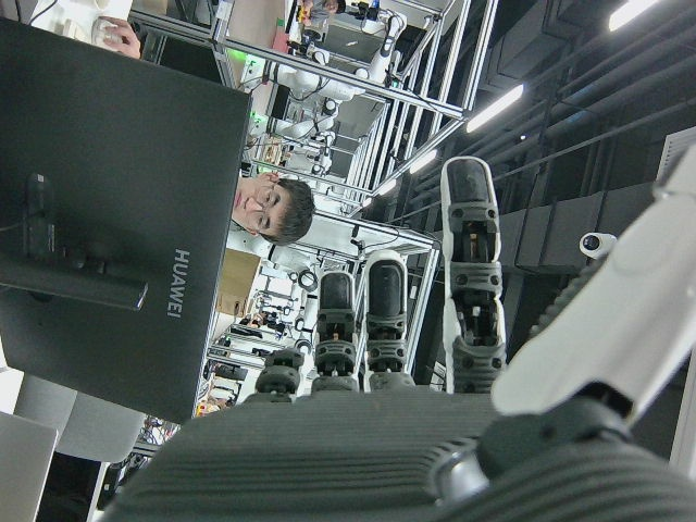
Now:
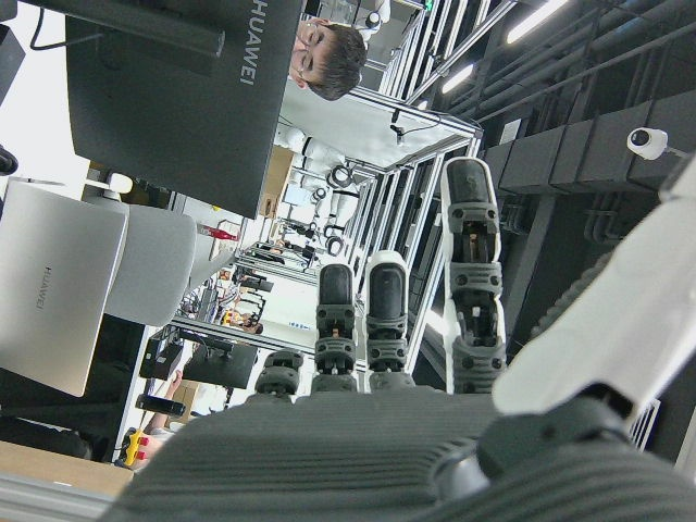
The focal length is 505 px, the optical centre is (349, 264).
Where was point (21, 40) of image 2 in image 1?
out of view
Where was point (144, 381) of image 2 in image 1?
[102, 512]
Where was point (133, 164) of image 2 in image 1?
[66, 378]
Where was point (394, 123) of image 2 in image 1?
[354, 238]
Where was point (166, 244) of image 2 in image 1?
hidden
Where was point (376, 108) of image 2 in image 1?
[338, 222]
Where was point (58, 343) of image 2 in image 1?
out of view
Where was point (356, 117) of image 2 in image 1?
[319, 227]
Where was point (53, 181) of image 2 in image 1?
out of view
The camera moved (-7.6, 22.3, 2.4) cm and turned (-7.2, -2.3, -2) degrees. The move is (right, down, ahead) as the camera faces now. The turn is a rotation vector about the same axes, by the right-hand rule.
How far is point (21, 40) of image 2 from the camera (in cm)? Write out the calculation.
In image 1: out of view, so can't triangulate
Depth by eye ≈ 74.0 cm
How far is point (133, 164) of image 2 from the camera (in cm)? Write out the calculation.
In image 1: (66, 378)
Lens distortion: small
Without the rotation = (66, 378) rotated by (7.2, 2.3, 2) degrees = (94, 302)
Parallax in y = 302 - 164 = 138 px
Pixels from centre = 302 - 264 = 38 px
Depth = (focal length · move down - pixels from centre · move ahead) / parallax = (505 · 22.3 - 38 · 2.4) / 138 = (11261.5 - 91.2) / 138 = 11170.3 / 138 = 80.9 cm
